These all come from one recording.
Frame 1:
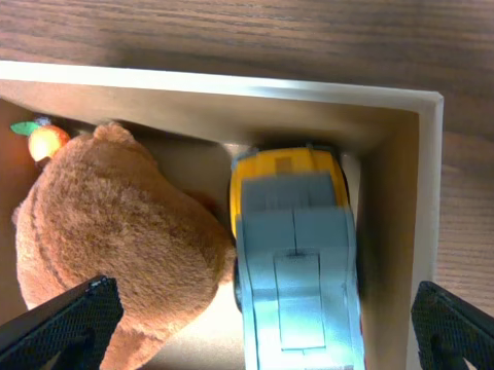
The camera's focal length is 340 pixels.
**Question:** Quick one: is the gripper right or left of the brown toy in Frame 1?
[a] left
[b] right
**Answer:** b

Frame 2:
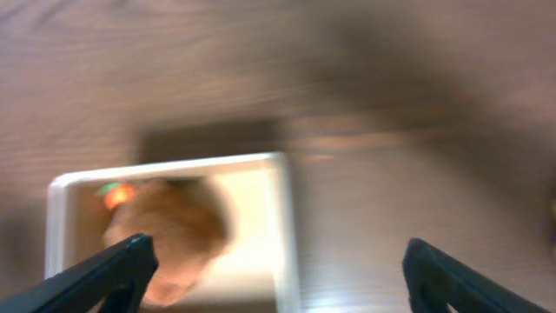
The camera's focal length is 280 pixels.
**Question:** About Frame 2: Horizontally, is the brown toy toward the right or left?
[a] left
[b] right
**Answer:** a

